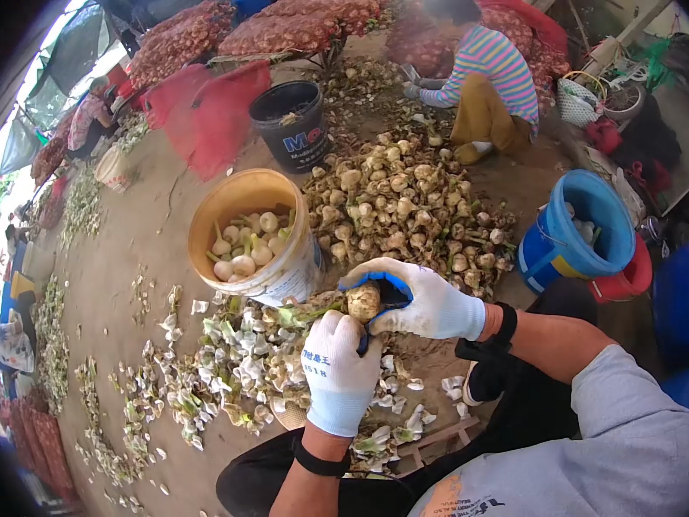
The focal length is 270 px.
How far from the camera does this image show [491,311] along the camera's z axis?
0.906ft

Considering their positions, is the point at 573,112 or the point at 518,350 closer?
the point at 518,350

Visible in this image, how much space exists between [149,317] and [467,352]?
1.297 m

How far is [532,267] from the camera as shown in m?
0.744

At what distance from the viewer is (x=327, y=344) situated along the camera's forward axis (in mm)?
263

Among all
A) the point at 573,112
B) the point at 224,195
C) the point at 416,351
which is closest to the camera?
the point at 224,195

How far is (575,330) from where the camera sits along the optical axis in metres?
0.228

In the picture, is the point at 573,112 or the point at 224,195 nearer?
the point at 224,195

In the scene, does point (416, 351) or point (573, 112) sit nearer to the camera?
point (416, 351)

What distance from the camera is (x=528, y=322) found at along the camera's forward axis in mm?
259

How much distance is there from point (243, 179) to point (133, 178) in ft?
5.083

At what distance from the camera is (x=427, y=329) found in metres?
0.271

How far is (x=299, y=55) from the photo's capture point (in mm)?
1022

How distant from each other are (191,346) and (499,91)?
1.640 m

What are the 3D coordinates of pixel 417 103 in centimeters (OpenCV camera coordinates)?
(38.8, -87.1, 126.2)

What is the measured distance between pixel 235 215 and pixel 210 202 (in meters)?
0.116

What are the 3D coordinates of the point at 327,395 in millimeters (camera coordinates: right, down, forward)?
(-21, 146, 257)

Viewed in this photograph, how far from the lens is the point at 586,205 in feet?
2.092

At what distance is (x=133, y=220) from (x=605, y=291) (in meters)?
2.428

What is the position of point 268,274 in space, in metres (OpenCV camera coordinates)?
(-0.160, 0.034, 0.547)

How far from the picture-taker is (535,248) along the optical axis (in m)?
0.710

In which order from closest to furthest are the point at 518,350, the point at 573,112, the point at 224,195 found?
the point at 518,350
the point at 224,195
the point at 573,112

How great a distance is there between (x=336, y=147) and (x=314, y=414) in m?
1.056
